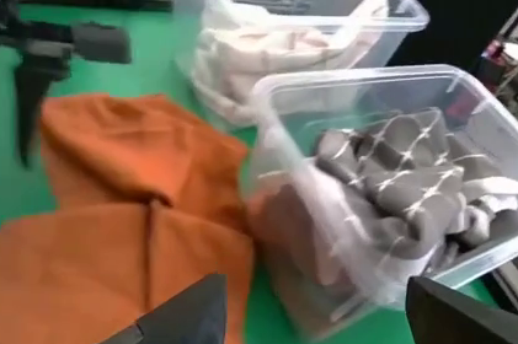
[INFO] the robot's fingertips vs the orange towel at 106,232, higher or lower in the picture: lower
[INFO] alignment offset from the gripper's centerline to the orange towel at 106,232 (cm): left by 15.5 and down by 6.9
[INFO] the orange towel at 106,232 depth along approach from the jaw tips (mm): 208
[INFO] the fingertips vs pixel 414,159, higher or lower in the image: lower
